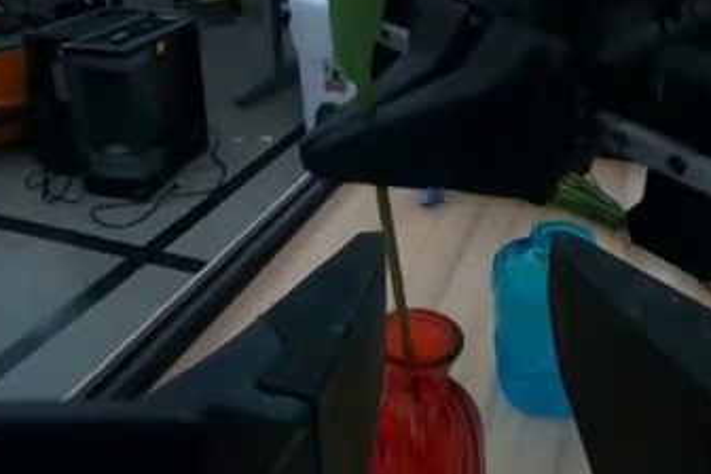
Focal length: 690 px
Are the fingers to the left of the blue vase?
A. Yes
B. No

A

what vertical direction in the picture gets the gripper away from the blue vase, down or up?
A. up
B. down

A

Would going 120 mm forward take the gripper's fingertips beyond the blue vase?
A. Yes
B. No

B

